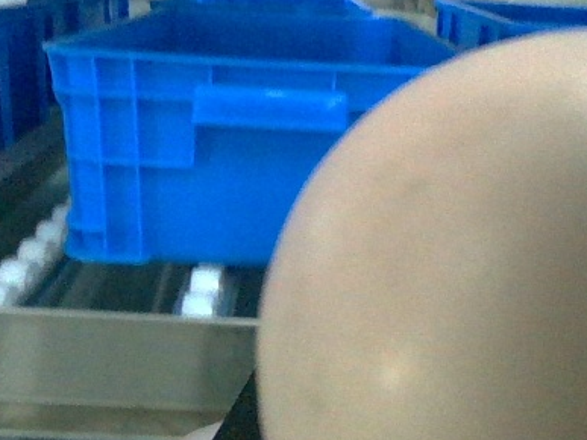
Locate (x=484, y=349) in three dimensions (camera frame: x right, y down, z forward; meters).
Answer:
(0.018, 0.012, 0.058)

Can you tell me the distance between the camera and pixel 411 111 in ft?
0.245

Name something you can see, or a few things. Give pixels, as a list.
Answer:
- tray [264, 176]

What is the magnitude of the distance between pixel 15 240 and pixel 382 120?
0.544 meters

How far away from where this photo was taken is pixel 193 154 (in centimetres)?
43.2

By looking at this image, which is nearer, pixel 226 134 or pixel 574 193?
pixel 574 193

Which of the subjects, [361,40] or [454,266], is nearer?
[454,266]

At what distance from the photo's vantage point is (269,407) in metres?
0.077

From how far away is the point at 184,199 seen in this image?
1.485ft

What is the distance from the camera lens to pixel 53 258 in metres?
0.503

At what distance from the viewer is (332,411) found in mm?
68

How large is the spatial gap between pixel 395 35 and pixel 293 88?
17.26 inches

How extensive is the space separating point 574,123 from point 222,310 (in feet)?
1.333

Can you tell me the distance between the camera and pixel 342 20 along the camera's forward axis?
812 millimetres

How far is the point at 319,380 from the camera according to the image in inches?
2.72

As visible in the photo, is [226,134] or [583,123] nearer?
[583,123]

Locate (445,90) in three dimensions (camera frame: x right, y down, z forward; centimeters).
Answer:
(1.9, -1.6, 7.4)
